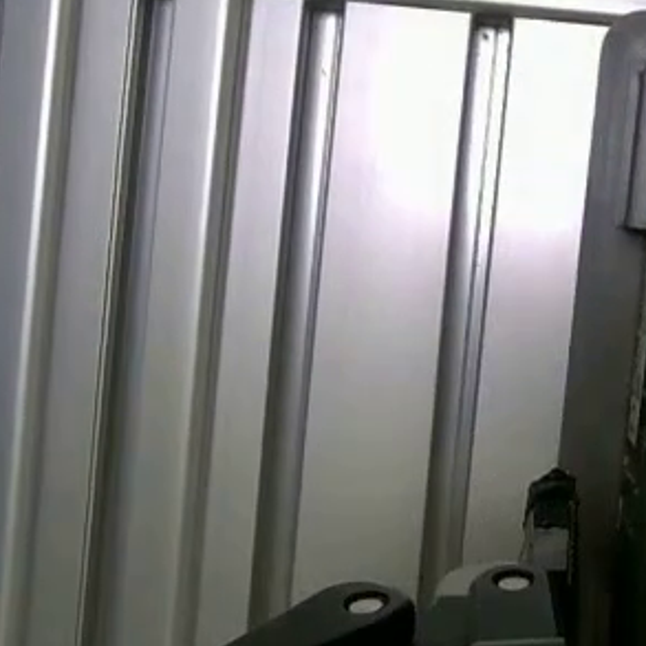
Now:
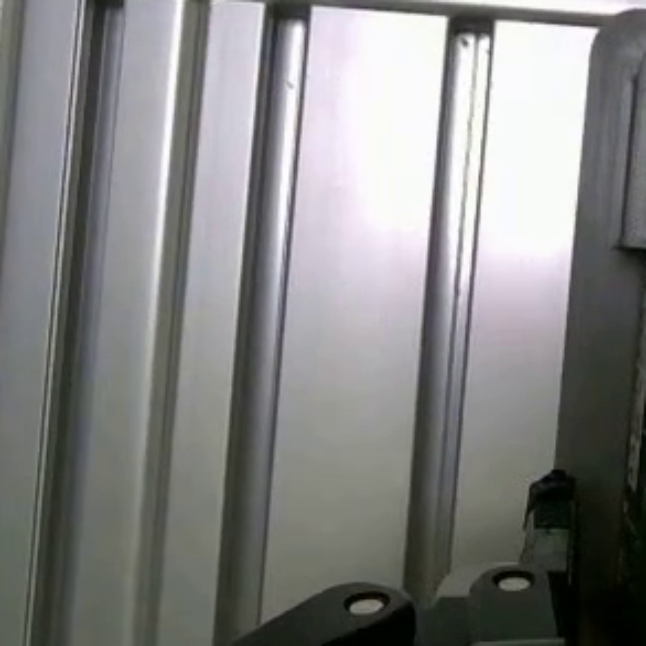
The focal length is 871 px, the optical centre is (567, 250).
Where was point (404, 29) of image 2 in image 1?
[430, 24]
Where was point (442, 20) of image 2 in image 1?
[465, 17]
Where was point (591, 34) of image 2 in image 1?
[602, 32]
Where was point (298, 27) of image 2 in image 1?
[332, 20]
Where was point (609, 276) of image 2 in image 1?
[615, 253]
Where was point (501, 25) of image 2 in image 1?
[519, 22]
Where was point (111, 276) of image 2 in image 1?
[160, 245]
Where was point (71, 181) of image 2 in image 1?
[124, 158]
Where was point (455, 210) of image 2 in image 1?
[474, 190]
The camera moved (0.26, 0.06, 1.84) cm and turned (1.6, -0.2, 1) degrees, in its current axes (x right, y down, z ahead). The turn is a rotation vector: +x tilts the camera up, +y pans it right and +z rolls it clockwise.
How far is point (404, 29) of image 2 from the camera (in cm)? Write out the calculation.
In image 1: (430, 24)
Lens distortion: small
With the camera's turn undone = (430, 24) rotated by (-1.6, 0.2, -1) degrees = (430, 52)
Shift in x = 430 - 404 = 26 px
Pixels from centre = 430 - 567 = -137 px
Depth = (focal length * move right - pixels from centre * move ahead) / shift = (871 * 0.26 - (-137) * 1.84) / 26 = (226.46 - (-252.08)) / 26 = 478.54 / 26 = 18.4 cm
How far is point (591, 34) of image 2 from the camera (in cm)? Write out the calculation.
In image 1: (602, 32)
Lens distortion: small
With the camera's turn undone = (602, 32) rotated by (-1.6, 0.2, -1) degrees = (601, 57)
Shift in y = 57 - 34 = 23 px
Pixels from centre = 57 - 250 = -193 px
Depth = (focal length * move down - pixels from centre * move ahead) / shift = (871 * 0.06 - (-193) * 1.84) / 23 = (52.26 - (-355.12)) / 23 = 407.38 / 23 = 17.7 cm
